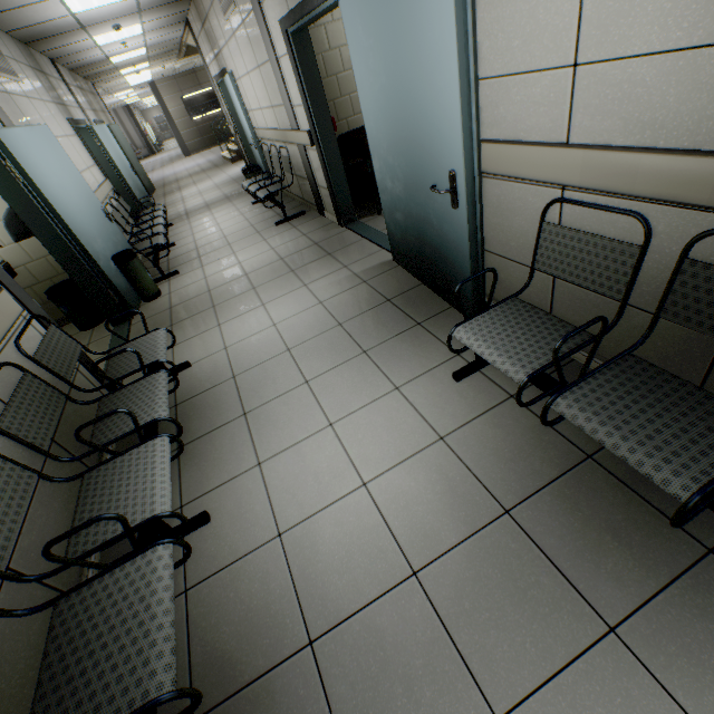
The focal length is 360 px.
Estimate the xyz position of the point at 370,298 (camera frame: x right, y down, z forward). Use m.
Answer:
(0.13, -0.55, 3.35)

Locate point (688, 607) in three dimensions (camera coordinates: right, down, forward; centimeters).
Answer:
(116, 87, 125)

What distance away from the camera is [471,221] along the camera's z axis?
2164 millimetres

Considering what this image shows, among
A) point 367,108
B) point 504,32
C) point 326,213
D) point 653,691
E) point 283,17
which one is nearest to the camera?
point 653,691

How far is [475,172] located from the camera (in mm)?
1991

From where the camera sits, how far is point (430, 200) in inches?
97.5

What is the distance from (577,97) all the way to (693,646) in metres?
2.08

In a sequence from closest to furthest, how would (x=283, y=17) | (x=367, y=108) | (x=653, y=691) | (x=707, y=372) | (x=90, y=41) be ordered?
(x=653, y=691), (x=707, y=372), (x=367, y=108), (x=283, y=17), (x=90, y=41)

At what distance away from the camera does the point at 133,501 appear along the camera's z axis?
1.64 m

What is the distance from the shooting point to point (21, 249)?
14.1 ft

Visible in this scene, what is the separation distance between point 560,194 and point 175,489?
274 cm

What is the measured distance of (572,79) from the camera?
4.89 ft

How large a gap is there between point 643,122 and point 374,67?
5.94 ft

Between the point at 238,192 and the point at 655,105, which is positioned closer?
the point at 655,105

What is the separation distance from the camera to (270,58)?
443cm

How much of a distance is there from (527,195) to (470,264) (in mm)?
508

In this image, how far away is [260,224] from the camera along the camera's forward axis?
610 centimetres

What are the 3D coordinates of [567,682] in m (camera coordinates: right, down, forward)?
(0.70, 1.08, 1.19)

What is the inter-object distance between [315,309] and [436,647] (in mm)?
2722

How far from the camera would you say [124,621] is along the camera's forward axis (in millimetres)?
1241

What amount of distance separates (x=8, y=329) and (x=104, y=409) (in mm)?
728

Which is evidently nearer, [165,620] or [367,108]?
[165,620]

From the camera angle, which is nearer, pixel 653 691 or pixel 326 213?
pixel 653 691
